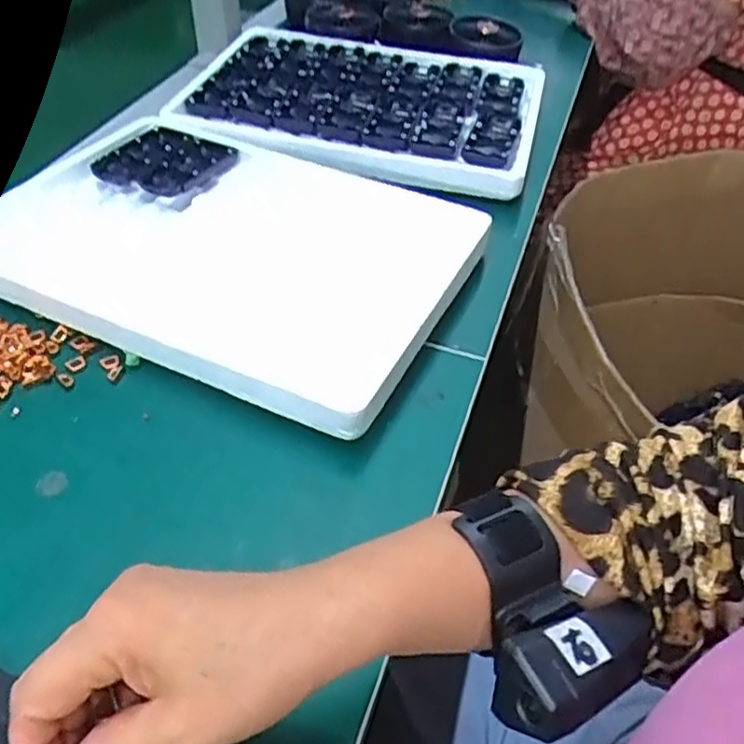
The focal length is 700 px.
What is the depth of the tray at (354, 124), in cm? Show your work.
Endpoints: (170, 100), (531, 153)
Physical span ≈ 36.7 cm
Span in the image = √((531 - 170)² + (153 - 100)²) = 365 px
Depth = focal length · physical span / span in the image = 700 · 36.7 / 365 = 70.4 cm
